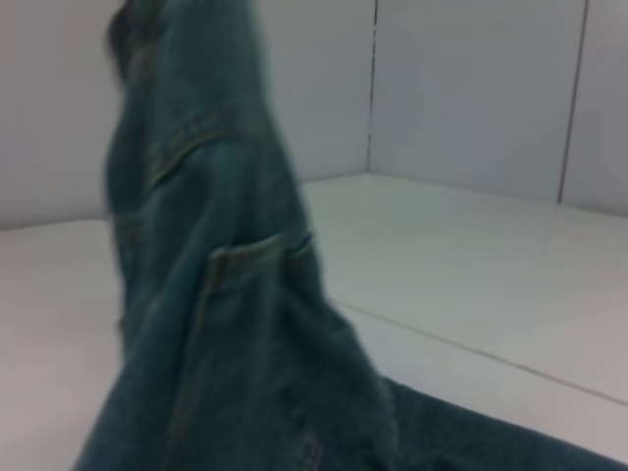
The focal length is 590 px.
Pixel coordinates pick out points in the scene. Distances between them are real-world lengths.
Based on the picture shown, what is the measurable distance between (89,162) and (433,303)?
554mm

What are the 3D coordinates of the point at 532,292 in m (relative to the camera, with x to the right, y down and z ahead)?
(0.205, 0.054, 0.578)

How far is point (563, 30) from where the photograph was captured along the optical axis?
3.016 feet

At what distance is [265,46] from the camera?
3.298 ft

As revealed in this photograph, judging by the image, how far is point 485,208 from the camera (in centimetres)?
97.9

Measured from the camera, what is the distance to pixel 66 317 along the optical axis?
0.50 m

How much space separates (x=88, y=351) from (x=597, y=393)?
0.35 meters

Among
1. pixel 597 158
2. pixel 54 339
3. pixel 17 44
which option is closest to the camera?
pixel 54 339

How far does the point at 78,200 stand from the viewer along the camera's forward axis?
2.801 ft

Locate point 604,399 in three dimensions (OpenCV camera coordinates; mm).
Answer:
(181, 104, 382)

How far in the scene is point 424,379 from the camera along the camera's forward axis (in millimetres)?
403

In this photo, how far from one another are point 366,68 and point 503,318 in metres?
0.79

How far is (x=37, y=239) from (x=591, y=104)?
810 mm

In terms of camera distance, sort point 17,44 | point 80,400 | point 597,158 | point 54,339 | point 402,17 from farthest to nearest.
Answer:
point 402,17
point 597,158
point 17,44
point 54,339
point 80,400

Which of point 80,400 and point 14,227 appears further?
point 14,227

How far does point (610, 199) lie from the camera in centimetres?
92.5

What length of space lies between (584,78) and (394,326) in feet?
2.07

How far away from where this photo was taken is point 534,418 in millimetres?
357

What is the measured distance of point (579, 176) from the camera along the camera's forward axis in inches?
37.46

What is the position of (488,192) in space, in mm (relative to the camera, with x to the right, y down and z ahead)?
(303, -80, 1079)

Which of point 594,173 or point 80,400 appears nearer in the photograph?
point 80,400

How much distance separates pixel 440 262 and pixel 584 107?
43.6 centimetres

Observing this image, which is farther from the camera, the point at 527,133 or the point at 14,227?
the point at 527,133
